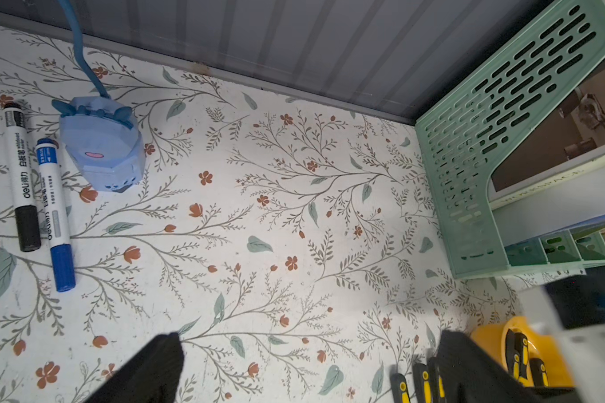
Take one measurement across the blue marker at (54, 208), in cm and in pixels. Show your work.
Actual size ≈ 14.0 cm
Edge pixels: (44, 138), (66, 290)
Size in pixels = √((66 - 44)² + (290 - 138)²) = 154 px
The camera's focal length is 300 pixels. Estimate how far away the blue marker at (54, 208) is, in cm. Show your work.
Depth = focal length × actual size / size in pixels = 300 × 14.0 / 154 = 27.3 cm
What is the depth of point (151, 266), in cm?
30.0
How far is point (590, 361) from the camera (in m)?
0.20
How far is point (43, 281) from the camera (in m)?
0.27
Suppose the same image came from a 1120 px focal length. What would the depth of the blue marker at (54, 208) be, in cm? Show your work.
Depth = focal length × actual size / size in pixels = 1120 × 14.0 / 154 = 101.8 cm
